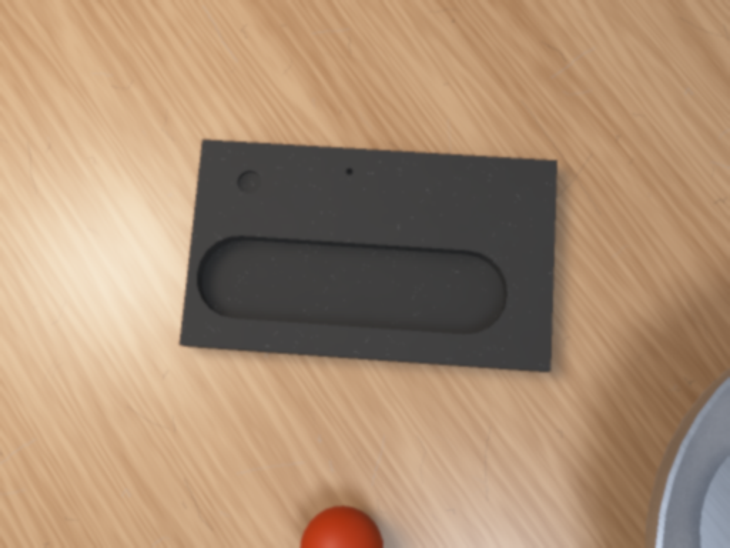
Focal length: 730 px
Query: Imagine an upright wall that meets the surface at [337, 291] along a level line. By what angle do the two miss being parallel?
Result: 90°
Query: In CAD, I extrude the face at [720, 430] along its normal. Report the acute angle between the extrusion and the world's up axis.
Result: 44°
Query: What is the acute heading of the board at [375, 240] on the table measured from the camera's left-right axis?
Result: 4°
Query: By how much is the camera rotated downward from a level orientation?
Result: 81°
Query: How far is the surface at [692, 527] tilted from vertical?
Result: 51°
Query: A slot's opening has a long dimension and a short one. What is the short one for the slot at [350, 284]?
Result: 4.6 cm
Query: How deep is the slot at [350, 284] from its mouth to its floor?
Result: 1.3 cm
